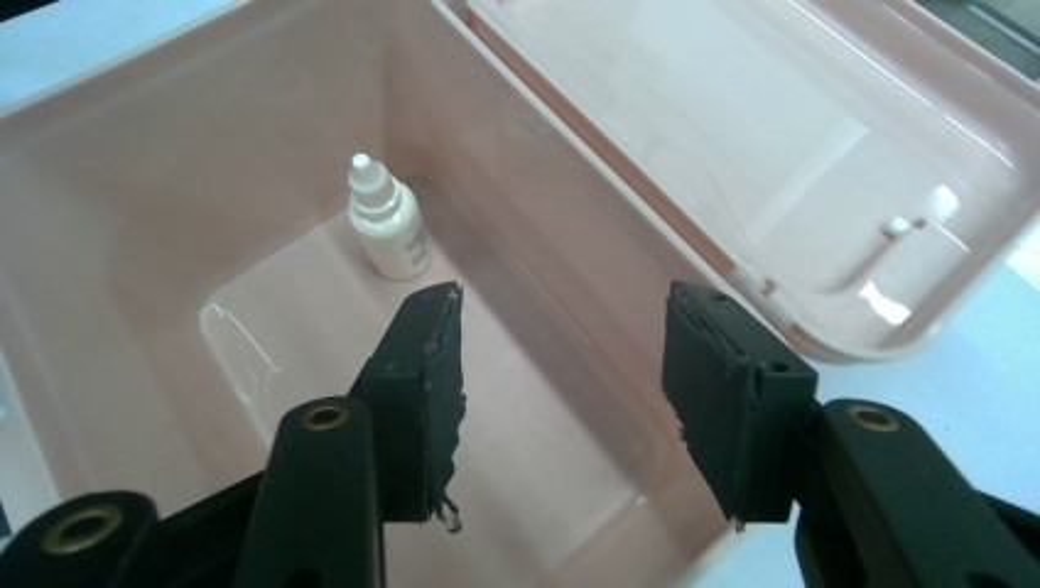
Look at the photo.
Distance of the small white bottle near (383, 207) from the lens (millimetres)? That's 221 millimetres.
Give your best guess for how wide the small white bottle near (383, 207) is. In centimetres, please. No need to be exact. roughly 3 centimetres
